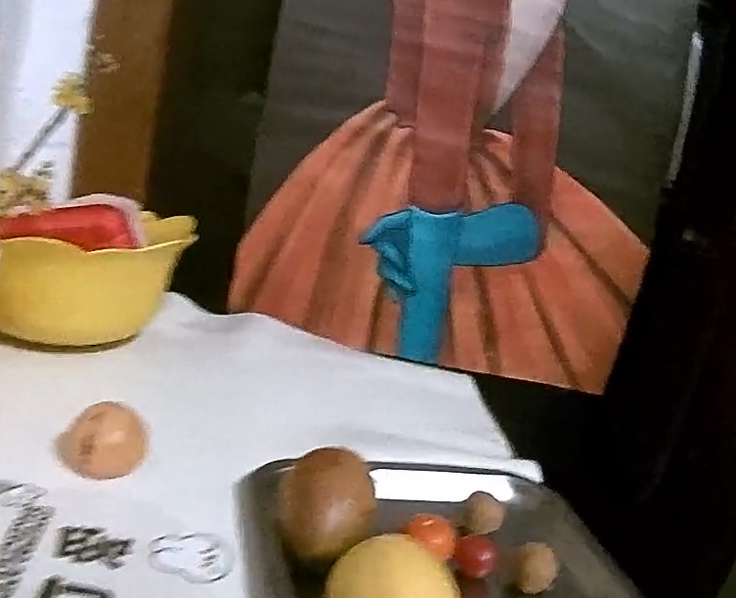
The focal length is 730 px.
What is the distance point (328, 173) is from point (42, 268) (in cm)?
51.2

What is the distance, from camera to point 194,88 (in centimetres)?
89.3

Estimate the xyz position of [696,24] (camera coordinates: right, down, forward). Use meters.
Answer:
(0.515, -0.438, 0.986)

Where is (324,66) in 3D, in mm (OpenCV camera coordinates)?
(-46, -304, 915)

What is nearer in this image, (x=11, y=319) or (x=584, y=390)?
(x=11, y=319)

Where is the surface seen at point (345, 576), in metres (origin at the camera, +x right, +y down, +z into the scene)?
(-0.007, 0.114, 0.285)

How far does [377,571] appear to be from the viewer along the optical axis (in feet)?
0.931

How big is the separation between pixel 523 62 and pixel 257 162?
1.283 feet

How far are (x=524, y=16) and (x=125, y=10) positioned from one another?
0.540 m

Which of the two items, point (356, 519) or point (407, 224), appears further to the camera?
point (407, 224)

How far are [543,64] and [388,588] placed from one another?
852 mm

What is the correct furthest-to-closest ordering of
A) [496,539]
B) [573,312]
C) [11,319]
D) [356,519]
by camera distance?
[573,312] > [11,319] > [496,539] > [356,519]

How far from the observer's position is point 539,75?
3.164ft

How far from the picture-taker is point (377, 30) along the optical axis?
36.00 inches

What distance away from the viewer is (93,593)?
0.948 feet

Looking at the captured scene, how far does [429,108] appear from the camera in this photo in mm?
952

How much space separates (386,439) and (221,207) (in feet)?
1.654

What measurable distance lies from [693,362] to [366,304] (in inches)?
21.11

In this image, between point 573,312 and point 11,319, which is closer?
point 11,319

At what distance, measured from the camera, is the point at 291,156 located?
3.079ft

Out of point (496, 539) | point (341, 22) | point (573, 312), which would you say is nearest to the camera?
point (496, 539)

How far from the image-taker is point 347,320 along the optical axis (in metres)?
1.012

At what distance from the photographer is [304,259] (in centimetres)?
97.8
